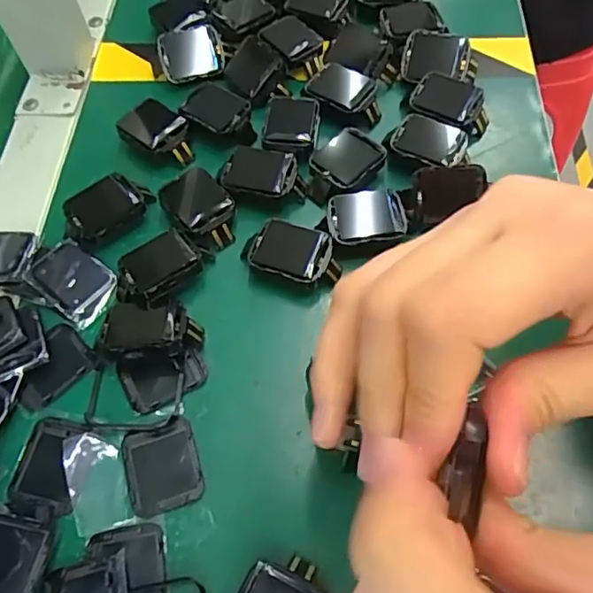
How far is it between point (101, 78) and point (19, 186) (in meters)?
0.10

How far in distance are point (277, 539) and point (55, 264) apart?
18.0cm

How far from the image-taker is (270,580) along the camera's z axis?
0.21 meters

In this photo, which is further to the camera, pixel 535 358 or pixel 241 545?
pixel 241 545

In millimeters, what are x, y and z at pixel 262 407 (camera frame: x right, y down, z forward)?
(-17, 54, 264)

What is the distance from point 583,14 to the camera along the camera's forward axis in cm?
71.8

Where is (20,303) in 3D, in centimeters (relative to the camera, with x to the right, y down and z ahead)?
(-14.6, 0.4, 28.6)

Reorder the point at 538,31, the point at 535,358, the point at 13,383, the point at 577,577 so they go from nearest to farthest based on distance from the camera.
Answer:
the point at 577,577, the point at 535,358, the point at 13,383, the point at 538,31

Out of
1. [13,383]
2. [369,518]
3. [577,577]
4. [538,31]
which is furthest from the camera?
[538,31]

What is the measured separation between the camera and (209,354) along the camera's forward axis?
274 millimetres

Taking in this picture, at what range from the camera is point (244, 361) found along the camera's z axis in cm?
27.4

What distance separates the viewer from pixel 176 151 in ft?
1.07

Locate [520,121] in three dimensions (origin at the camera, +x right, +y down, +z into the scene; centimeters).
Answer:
(15.3, -11.9, 36.8)

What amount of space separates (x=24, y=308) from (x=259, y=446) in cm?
14.3

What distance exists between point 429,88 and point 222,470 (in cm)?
25.4

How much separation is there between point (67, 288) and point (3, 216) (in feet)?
0.23

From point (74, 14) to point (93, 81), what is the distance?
41 mm

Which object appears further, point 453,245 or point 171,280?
point 171,280

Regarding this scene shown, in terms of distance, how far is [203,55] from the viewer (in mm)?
355

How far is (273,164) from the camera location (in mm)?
313

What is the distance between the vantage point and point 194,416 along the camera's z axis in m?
0.26

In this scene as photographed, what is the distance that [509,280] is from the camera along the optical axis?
0.395 ft
